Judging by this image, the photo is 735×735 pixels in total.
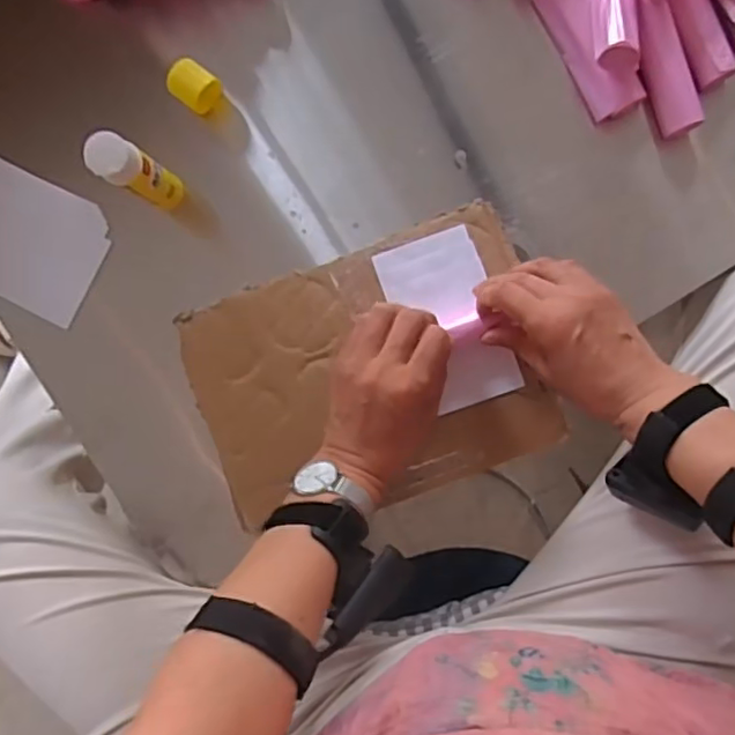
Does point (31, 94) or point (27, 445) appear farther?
point (27, 445)

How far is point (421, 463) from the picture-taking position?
22.26 inches

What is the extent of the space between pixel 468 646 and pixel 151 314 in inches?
14.62

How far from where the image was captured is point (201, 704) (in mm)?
341

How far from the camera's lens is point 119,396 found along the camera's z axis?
59.9 centimetres

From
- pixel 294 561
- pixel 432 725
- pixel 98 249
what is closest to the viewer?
pixel 432 725

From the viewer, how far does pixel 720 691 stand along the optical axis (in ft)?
1.445

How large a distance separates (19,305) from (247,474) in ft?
0.739

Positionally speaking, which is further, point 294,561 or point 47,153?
point 47,153

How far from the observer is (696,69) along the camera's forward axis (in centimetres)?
53.6

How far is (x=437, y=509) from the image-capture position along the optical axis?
3.534ft

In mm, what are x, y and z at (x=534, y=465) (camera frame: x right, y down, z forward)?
(268, 157, 1072)

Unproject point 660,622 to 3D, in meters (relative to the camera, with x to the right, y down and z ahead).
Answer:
(0.215, 0.187, 0.476)

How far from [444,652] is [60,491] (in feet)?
1.298

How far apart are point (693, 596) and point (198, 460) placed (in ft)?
1.346

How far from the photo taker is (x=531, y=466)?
1.074 metres

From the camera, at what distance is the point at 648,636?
477 millimetres

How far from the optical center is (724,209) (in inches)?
22.02

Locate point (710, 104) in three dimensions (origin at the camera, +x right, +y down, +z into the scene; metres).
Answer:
(0.292, -0.223, 0.566)

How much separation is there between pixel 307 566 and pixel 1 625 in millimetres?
290

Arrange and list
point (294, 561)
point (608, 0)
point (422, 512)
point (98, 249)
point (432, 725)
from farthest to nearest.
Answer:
1. point (422, 512)
2. point (98, 249)
3. point (608, 0)
4. point (294, 561)
5. point (432, 725)

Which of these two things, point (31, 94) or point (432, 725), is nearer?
point (432, 725)

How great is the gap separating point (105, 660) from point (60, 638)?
0.126 ft
